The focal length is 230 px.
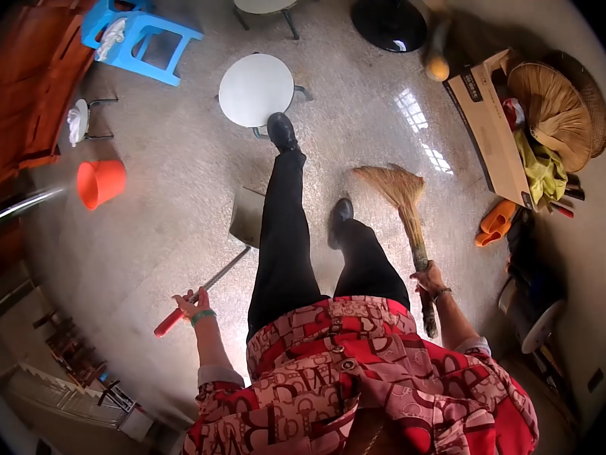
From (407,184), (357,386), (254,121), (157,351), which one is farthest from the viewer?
(157,351)

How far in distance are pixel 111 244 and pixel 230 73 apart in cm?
168.3

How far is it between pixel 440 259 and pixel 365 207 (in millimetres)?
505

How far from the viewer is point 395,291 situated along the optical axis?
0.492 m

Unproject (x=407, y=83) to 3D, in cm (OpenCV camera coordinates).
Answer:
(47.2, -63.2, 81.3)

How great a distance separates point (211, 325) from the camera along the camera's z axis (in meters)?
0.446

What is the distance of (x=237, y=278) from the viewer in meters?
1.281

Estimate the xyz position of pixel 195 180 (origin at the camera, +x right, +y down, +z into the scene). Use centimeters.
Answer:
(-57.3, -25.0, 113.4)

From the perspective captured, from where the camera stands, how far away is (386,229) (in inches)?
41.89

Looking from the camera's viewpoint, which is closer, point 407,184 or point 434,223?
point 407,184

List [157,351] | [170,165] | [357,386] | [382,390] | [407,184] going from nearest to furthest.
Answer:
1. [382,390]
2. [357,386]
3. [407,184]
4. [170,165]
5. [157,351]

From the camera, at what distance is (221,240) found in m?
1.231

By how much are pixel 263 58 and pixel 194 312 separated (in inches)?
31.44

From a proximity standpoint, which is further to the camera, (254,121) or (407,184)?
(407,184)

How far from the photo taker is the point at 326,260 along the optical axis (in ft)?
3.795

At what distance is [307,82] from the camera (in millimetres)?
887

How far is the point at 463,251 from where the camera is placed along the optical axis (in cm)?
102.0

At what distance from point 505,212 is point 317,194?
1.021 m

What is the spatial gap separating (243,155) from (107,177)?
0.875m

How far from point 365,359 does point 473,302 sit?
1.371 m

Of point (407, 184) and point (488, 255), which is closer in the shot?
point (407, 184)

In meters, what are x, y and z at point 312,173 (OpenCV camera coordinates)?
(0.042, -0.242, 1.029)

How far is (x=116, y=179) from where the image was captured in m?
1.067
